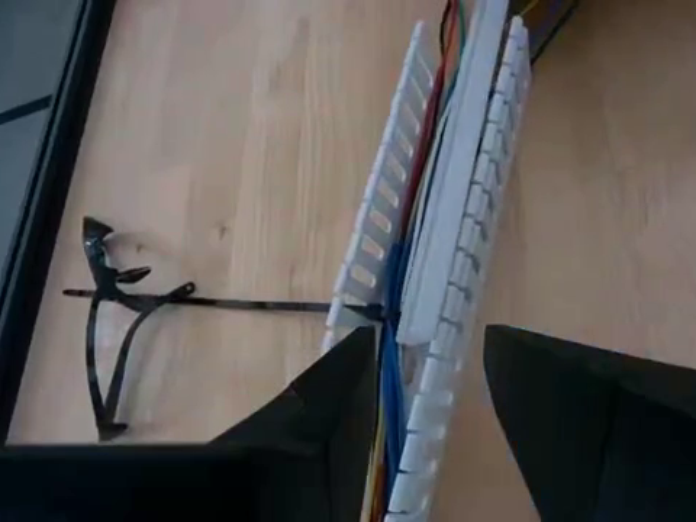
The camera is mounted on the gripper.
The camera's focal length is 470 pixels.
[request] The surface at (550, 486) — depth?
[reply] Roughly 3.0 inches from the viewpoint.
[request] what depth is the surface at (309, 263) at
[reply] Roughly 10.5 inches.
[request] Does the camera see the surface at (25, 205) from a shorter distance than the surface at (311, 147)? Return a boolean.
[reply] False
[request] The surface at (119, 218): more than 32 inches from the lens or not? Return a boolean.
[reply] False
